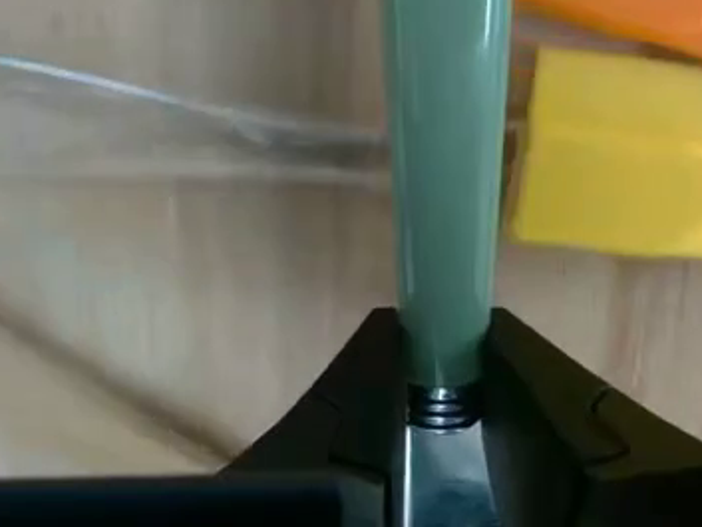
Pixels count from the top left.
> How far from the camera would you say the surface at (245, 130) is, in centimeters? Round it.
11
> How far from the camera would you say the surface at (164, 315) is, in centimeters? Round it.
12
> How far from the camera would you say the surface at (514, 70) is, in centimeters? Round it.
10
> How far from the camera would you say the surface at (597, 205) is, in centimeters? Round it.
10
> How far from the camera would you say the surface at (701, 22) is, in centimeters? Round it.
9
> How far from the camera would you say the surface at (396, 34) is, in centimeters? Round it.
8
